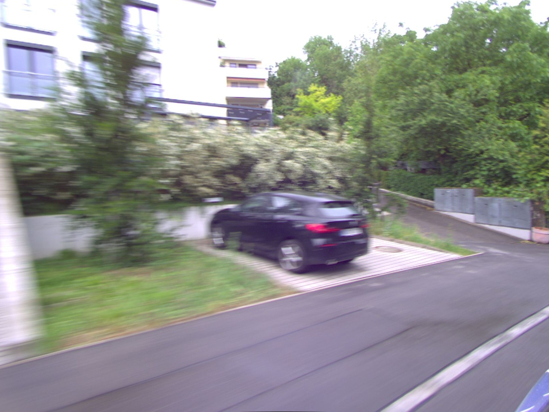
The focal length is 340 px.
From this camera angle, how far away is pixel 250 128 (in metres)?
12.8

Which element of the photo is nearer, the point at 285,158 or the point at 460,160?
the point at 285,158

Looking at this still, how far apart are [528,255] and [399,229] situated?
3318 millimetres

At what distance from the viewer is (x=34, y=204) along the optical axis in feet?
25.3

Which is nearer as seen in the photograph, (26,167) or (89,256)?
(89,256)

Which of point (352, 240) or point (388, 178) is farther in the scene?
point (388, 178)

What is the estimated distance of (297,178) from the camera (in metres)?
11.5

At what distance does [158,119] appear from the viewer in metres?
9.57

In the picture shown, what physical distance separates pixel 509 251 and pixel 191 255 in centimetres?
815

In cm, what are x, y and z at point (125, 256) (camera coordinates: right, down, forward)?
(-305, 100, 708)

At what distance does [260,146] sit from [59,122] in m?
5.41

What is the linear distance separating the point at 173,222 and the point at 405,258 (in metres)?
5.69

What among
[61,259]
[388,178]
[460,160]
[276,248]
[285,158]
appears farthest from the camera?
[388,178]

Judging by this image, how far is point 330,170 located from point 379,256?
5631 mm

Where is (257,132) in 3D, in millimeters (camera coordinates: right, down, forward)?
(-562, -2415, 11623)

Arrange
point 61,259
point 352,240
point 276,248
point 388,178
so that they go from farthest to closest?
point 388,178 → point 61,259 → point 276,248 → point 352,240

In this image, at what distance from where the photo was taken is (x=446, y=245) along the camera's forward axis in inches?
356

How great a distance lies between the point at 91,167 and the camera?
681 cm

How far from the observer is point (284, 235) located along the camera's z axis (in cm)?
659

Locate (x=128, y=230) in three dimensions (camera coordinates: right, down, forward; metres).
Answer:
(-2.93, 0.47, 6.97)

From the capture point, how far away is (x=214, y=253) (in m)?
6.86

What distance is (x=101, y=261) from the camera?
6670mm

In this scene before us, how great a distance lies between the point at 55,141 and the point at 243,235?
4.87 meters
